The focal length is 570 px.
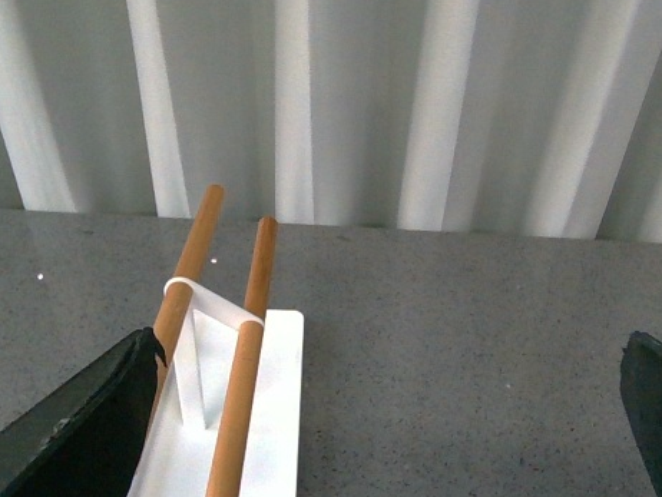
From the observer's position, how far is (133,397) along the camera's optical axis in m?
0.090

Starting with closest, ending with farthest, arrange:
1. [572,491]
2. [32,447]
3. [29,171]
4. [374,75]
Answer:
[32,447] < [572,491] < [374,75] < [29,171]

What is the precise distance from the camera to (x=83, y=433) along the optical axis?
76mm

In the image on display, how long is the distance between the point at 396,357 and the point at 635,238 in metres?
0.398

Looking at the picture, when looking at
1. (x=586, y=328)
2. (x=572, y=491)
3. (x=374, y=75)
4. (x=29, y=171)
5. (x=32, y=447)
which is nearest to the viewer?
(x=32, y=447)

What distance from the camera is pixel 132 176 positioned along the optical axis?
686 millimetres

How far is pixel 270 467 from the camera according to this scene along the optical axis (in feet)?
1.278

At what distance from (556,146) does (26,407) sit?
0.565 meters

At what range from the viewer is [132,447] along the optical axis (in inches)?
3.56

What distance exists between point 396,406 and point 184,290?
20.4 centimetres

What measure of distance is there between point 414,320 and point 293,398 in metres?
0.149

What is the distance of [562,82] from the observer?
59.2 cm

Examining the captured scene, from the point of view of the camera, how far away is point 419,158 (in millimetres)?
622

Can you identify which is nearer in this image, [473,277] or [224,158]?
[473,277]

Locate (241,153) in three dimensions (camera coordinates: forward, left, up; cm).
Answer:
(66.1, 10.4, 11.0)

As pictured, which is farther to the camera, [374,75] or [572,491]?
[374,75]

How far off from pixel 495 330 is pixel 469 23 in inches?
11.30

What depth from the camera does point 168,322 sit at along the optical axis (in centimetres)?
30.5

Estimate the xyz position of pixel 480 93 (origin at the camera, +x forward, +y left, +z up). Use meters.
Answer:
(0.581, -0.154, 0.159)

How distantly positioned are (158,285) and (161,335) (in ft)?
0.914

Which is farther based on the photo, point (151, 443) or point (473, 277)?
point (473, 277)

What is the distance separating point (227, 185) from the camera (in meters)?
0.669

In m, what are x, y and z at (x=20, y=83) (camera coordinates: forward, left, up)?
(0.575, 0.316, 0.168)
